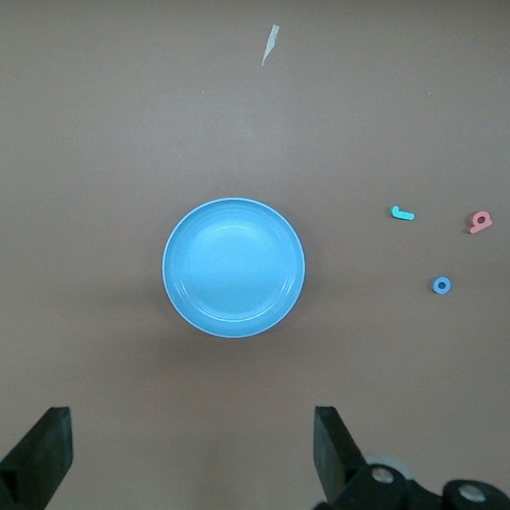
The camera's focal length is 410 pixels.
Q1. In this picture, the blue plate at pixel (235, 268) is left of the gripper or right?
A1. right

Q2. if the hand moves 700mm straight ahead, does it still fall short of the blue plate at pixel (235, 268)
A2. No.

